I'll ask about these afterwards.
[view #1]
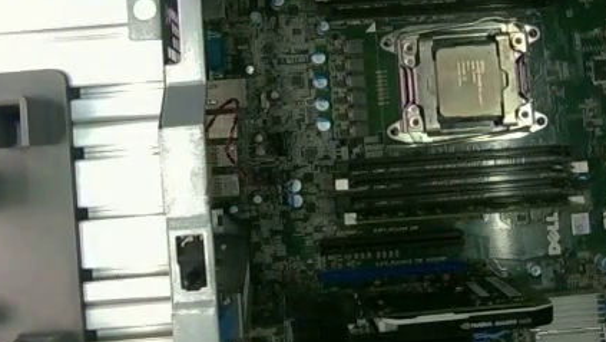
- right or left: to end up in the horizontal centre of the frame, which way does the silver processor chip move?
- left
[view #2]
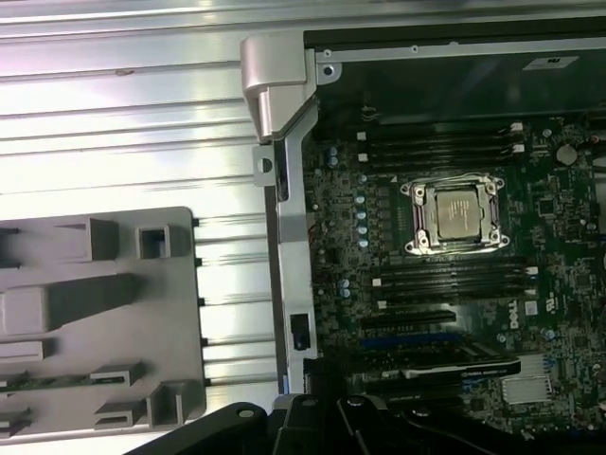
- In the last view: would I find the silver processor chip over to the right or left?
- right
